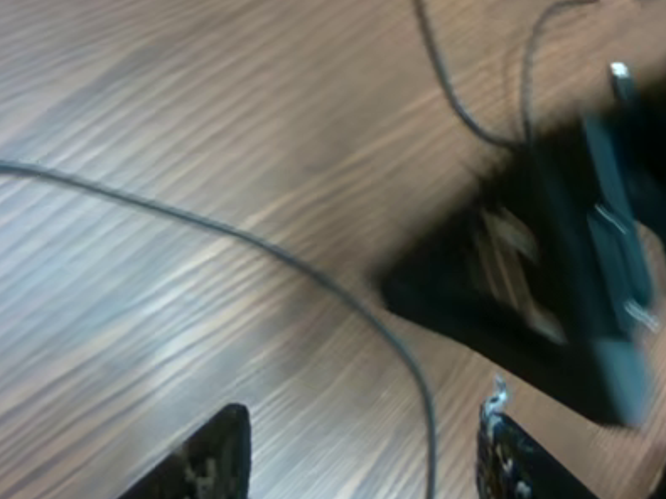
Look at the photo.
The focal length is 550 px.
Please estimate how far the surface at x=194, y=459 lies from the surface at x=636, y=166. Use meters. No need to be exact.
Approx. 0.10 m.
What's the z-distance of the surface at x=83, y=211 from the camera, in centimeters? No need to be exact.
Approx. 30 cm.
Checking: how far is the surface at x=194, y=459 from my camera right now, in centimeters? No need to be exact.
Approx. 7 cm.
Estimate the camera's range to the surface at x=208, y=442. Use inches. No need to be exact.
Approx. 3 in.
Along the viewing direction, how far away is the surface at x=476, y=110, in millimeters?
Approx. 430 mm.
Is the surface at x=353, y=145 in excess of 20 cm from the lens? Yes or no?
Yes.
